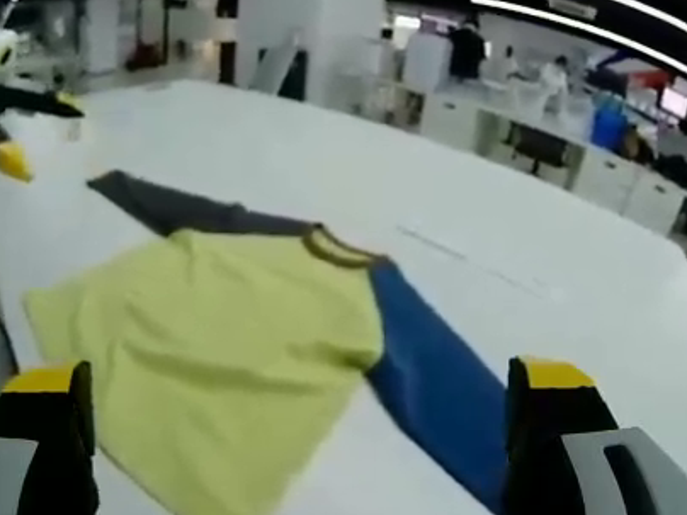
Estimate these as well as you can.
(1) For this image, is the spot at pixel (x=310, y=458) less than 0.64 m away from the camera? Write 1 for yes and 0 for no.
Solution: 1
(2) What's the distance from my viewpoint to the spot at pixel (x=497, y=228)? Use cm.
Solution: approximately 66.1 cm
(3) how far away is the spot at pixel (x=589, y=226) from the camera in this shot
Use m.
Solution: approximately 0.739 m
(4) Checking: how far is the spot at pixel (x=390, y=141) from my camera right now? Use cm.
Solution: approximately 104.7 cm
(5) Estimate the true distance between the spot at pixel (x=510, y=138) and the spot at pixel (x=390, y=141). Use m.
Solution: approximately 2.513 m
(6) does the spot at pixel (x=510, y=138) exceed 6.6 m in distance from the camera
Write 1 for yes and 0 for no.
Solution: 0
